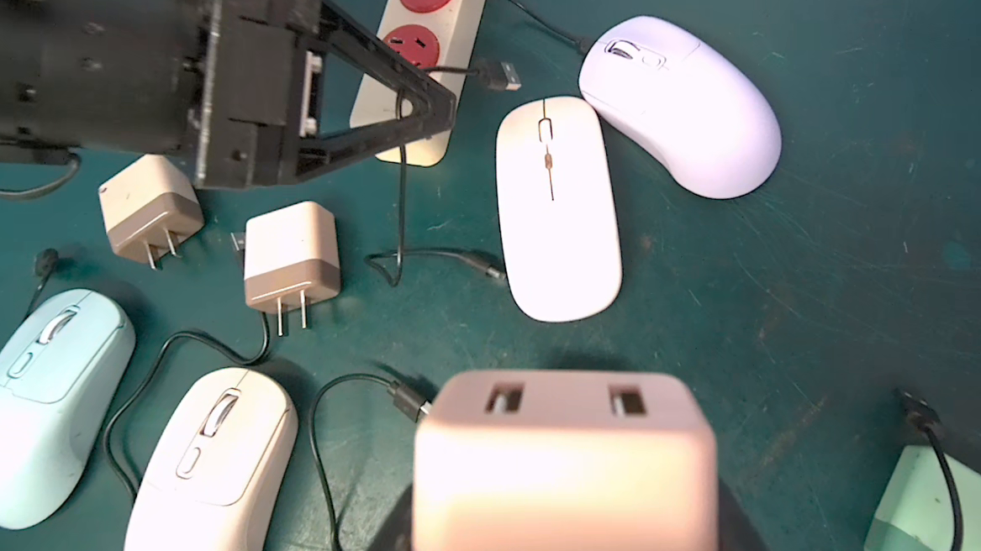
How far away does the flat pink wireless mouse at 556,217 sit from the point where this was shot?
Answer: about 28cm
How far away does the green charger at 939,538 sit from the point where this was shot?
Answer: about 21cm
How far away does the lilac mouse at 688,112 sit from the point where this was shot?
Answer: about 28cm
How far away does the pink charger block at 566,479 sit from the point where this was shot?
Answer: about 7cm
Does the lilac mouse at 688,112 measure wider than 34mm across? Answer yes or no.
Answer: yes
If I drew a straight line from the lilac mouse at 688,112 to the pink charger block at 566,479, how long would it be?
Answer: about 23cm
